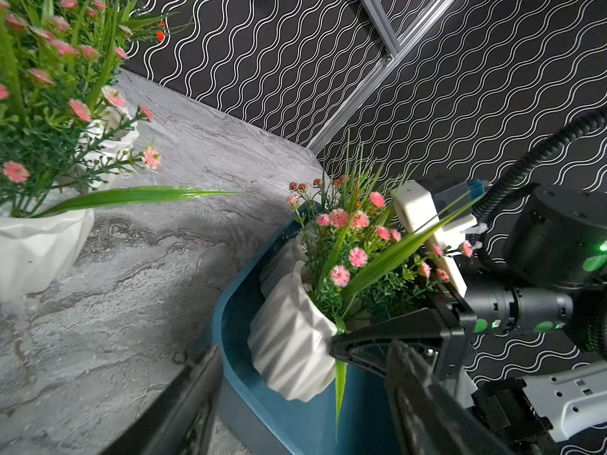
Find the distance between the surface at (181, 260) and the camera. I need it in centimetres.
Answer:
29.9 centimetres
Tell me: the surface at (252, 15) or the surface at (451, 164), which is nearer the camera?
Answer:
The surface at (252, 15)
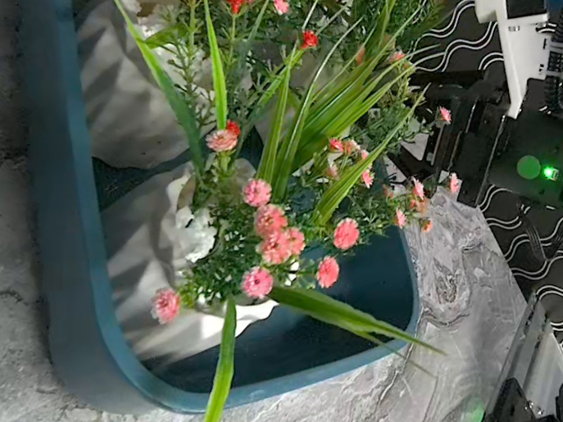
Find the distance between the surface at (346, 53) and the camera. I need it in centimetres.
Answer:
30.9 centimetres
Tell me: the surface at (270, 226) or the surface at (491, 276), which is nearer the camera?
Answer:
The surface at (270, 226)
